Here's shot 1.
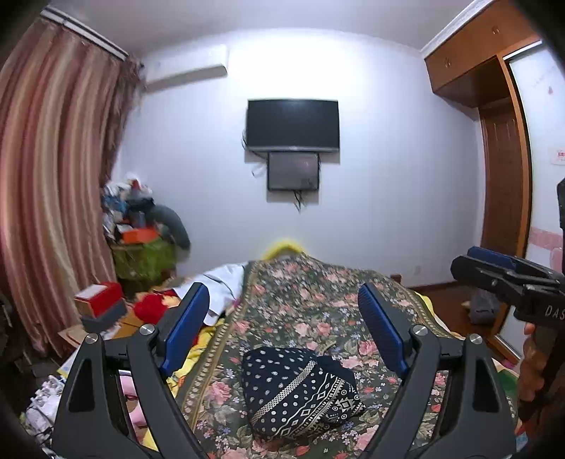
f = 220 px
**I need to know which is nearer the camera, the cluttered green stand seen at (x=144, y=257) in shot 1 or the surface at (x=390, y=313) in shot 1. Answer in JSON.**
{"result": "surface at (x=390, y=313) in shot 1"}

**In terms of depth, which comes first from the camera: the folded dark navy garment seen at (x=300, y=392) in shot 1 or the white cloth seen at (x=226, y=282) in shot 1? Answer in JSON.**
{"result": "folded dark navy garment"}

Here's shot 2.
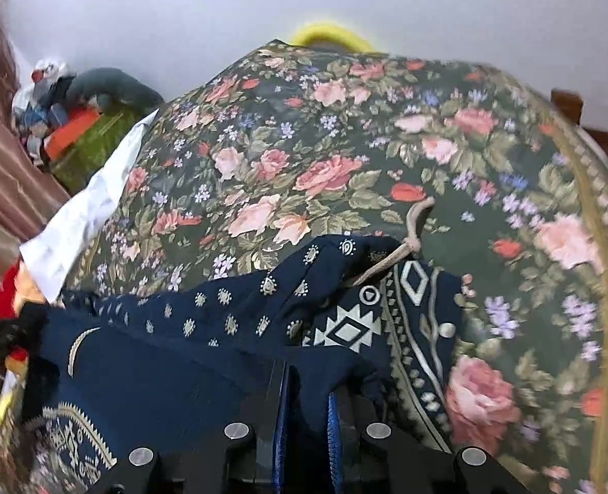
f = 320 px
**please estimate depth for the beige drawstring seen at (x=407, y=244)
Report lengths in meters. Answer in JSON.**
{"result_m": 0.17}

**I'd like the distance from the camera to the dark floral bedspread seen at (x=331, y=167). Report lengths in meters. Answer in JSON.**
{"result_m": 0.29}

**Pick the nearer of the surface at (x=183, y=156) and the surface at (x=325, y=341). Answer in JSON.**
{"result": "surface at (x=325, y=341)"}

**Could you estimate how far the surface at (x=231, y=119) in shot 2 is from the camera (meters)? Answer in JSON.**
{"result_m": 0.45}

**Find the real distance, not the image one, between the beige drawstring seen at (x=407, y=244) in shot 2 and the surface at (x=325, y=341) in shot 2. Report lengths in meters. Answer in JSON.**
{"result_m": 0.07}

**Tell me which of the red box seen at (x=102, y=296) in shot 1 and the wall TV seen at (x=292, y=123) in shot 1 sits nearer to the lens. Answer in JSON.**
{"result": "red box"}

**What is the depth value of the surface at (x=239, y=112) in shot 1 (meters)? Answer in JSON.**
{"result_m": 1.61}

